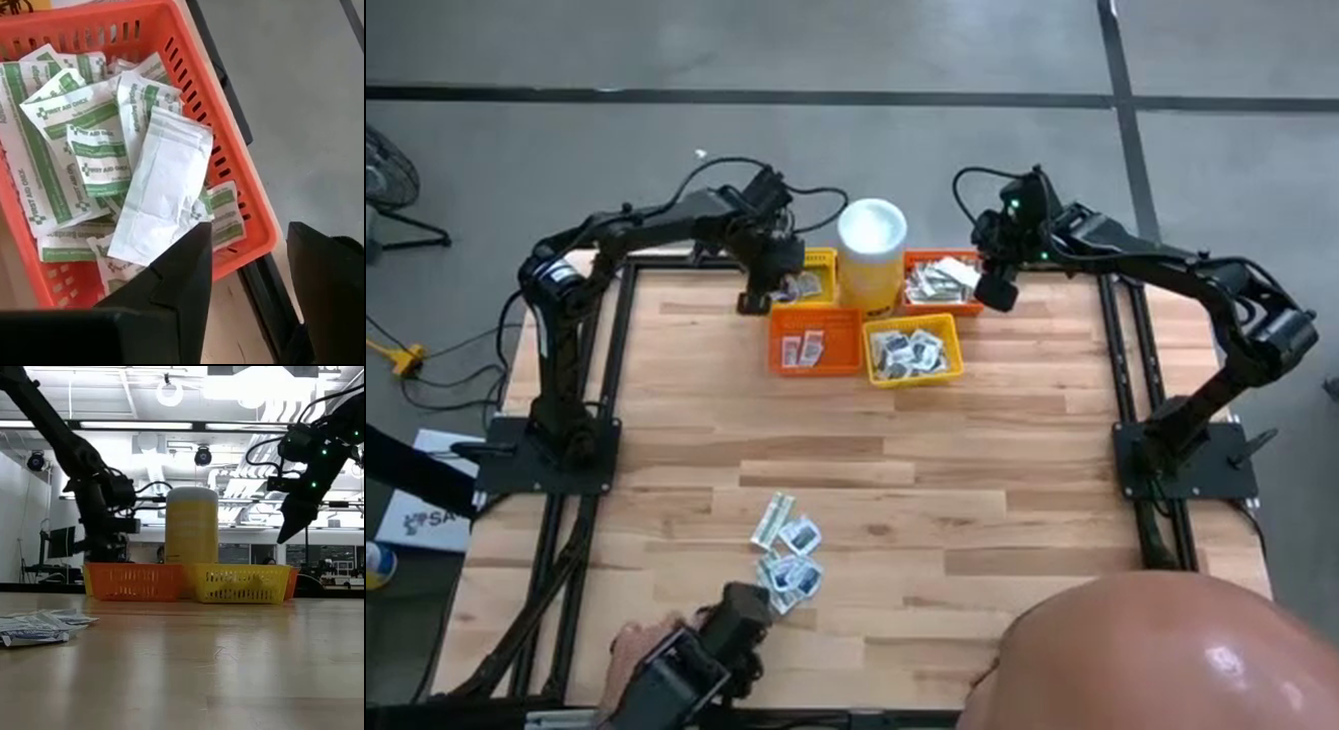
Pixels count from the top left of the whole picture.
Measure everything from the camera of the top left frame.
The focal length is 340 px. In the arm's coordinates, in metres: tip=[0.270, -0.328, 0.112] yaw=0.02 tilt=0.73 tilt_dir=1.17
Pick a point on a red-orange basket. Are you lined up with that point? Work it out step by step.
Red-orange basket: pixel (227, 146)
Spot straight below the gripper: (175, 254)
Error right in the picture ≈ 0.014 m
Error up in the picture ≈ 0.056 m
Picture right, in the arm's axes = (cos(yaw), sin(yaw)) = (cos(0.02), sin(0.02)) = (1.000, 0.020)
Picture up, in the arm's axes = (-sin(yaw), cos(yaw)) = (-0.020, 1.000)
Move = error right × picture right + error up × picture up = 0.014 × (1.000, 0.020) + 0.056 × (-0.020, 1.000) = (0.013, 0.056) m
New position = tip + move = (0.270, -0.328) + (0.013, 0.056) = (0.283, -0.272) m
Length of the move = √(0.013² + 0.056²) = 0.057 m
Lined up (within 0.02 m)? 0.057 ≥ 0.02, so no
